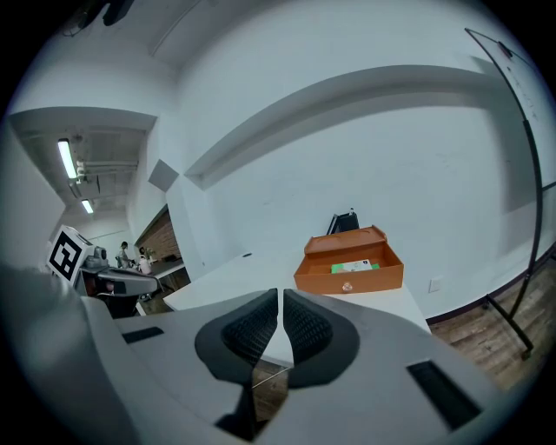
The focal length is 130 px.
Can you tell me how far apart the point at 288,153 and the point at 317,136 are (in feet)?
0.620

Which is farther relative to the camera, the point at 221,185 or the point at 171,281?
the point at 171,281

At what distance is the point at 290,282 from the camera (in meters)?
0.404

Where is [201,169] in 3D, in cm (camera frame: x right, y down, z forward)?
(-65.9, -47.4, 98.8)

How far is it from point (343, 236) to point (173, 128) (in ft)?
5.227

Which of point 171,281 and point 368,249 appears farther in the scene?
point 171,281

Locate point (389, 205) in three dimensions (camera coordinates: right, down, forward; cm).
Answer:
(56.2, -9.5, 54.9)

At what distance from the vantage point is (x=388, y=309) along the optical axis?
0.180 meters

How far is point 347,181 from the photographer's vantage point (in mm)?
616

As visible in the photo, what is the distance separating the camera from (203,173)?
3.457 feet

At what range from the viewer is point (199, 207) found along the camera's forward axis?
3.442 feet

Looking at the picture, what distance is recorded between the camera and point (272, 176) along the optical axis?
0.784 metres

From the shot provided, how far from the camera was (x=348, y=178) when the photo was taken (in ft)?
2.001

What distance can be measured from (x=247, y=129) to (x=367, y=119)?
68.6 cm

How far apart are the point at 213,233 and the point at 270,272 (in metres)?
0.826

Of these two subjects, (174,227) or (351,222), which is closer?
(351,222)

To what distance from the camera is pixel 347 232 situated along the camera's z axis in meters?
0.487

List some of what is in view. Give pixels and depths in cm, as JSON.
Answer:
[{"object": "box", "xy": [349, 281], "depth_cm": 25.6}]
